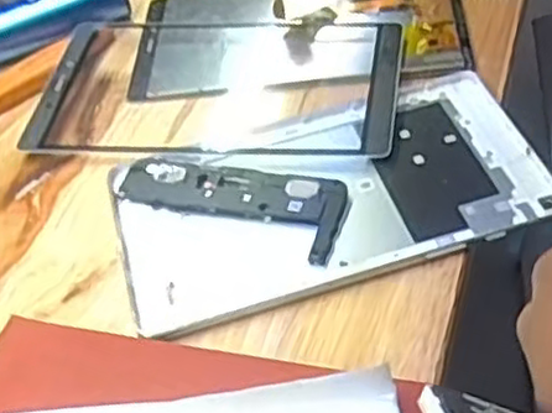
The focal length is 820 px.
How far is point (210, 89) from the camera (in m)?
0.473
